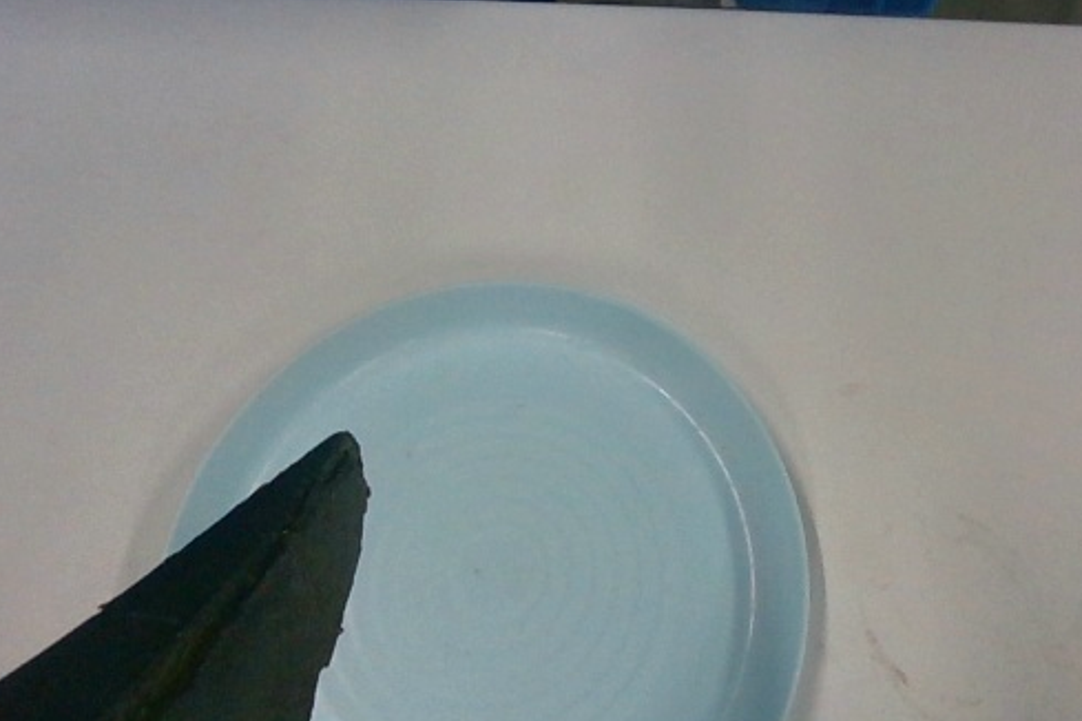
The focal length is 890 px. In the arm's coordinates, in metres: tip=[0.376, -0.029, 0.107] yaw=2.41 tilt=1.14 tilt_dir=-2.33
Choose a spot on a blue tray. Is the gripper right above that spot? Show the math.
Blue tray: at (529, 536)
Where the gripper would land: (637, 711)
Gap right in the picture: about -0.034 m
Gap up in the picture: about 0.047 m
Picture right, in the arm's axes = (cos(yaw), sin(yaw)) = (cos(2.41), sin(2.41)) = (-0.744, 0.668)
Picture up, in the arm's axes = (-sin(yaw), cos(yaw)) = (-0.668, -0.744)
Move = gap right * picture right + gap up * picture up = -0.034 * (-0.744, 0.668) + 0.047 * (-0.668, -0.744) = (-0.006, -0.058) m
Target = tip + move = (0.376, -0.029) + (-0.006, -0.058) = (0.370, -0.087) m
Length of the move = sqrt((-0.006)^2 + (-0.058)^2) = 0.058 m
Lined up (within 0.02 m)? 0.058 >= 0.02, so no
